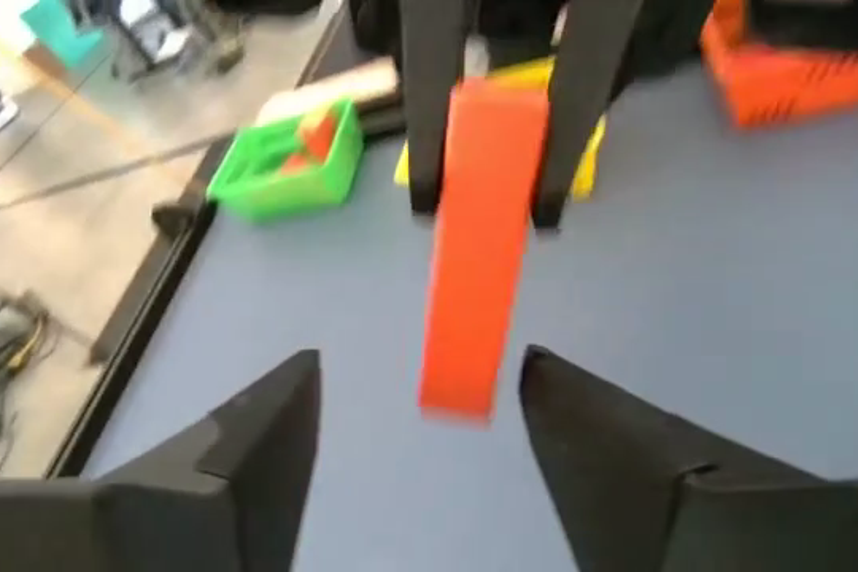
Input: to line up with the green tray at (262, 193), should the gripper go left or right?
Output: left
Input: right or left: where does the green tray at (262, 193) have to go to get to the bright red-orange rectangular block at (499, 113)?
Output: right
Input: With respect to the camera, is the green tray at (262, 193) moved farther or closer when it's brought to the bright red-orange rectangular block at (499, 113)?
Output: closer
